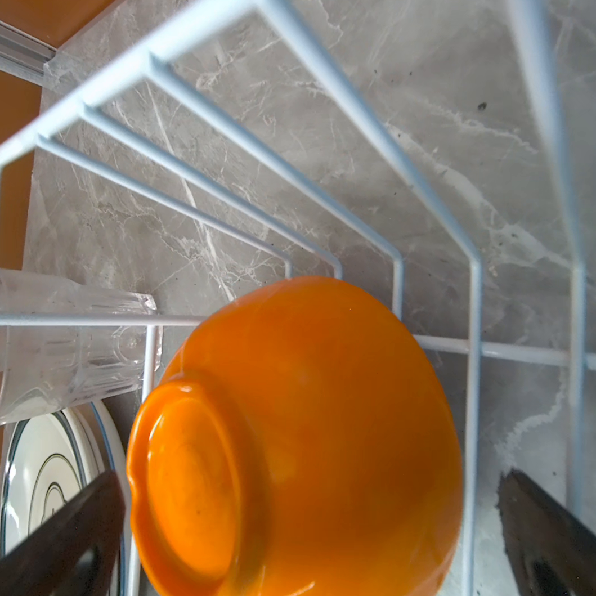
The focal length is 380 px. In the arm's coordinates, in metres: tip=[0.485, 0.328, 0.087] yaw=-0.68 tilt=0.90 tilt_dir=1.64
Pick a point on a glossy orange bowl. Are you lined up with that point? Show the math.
Glossy orange bowl: pixel (252, 478)
Going straight down, the gripper lands at: (305, 490)
Offset right in the picture ~ 0.000 m
Offset up in the picture ~ 0.008 m
Picture right, in the arm's axes = (cos(yaw), sin(yaw)) = (cos(-0.68), sin(-0.68)) = (0.778, -0.629)
Picture up, in the arm's axes = (-sin(yaw), cos(yaw)) = (0.629, 0.778)
Move = offset right * picture right + offset up * picture up = 0.000 * (0.778, -0.629) + 0.008 * (0.629, 0.778) = (0.005, 0.006) m
Goal = tip + move = (0.485, 0.328) + (0.005, 0.006) = (0.490, 0.334) m
Distance to move = sqrt(0.005**2 + 0.006**2) = 0.008 m
Lined up (within 0.02 m)? 0.008 < 0.02, so yes
